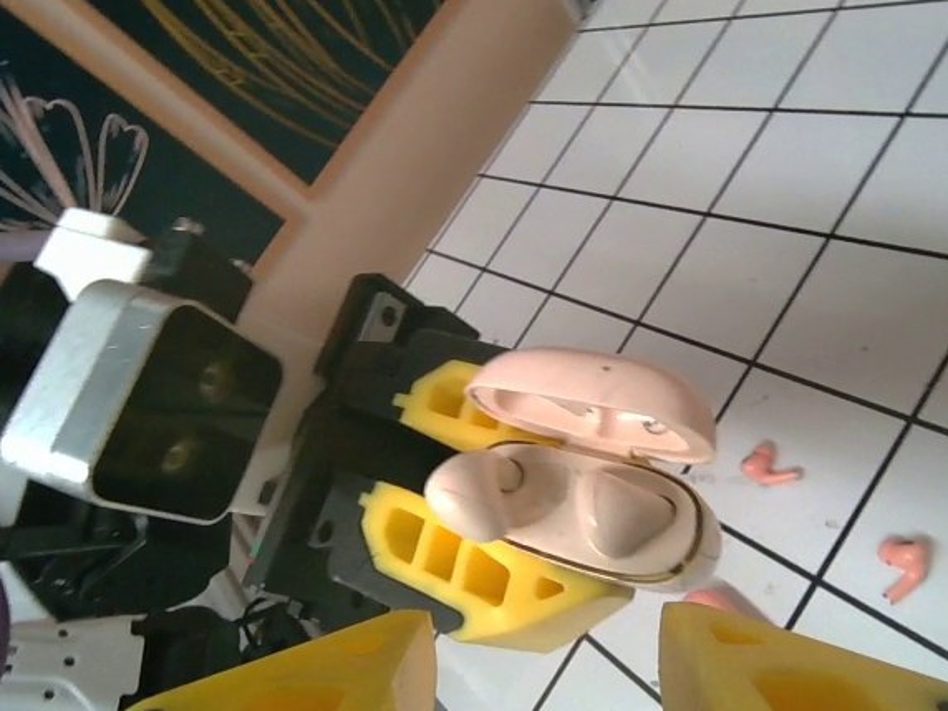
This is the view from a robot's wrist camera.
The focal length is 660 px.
From the camera's view, which side of the pink stemmed earbud at (904, 554) should I push, right or left, to slide it away from the whitish-beige stemmed plastic earbud at (466, 491)?
A) right
B) left
B
If the robot exchanged the positions of the whitish-beige stemmed plastic earbud at (466, 491) and the pink stemmed earbud at (904, 554), would the pink stemmed earbud at (904, 554) appear on the right or left of the whitish-beige stemmed plastic earbud at (466, 491)?
A) right
B) left
B
If they were exactly equal in size, which would fill less of the frame: the whitish-beige stemmed plastic earbud at (466, 491) or the pink stemmed earbud at (904, 554)?
A) the whitish-beige stemmed plastic earbud
B) the pink stemmed earbud
B
